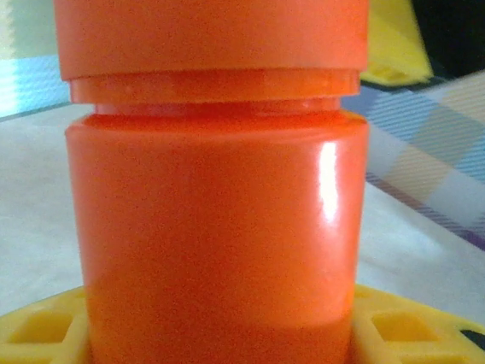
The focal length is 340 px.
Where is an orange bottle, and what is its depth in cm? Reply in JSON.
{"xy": [219, 155], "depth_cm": 4.7}
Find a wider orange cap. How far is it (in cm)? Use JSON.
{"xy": [131, 18], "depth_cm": 4.6}
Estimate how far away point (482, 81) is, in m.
0.54
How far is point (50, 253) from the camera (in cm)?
32.5
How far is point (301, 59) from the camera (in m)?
0.05
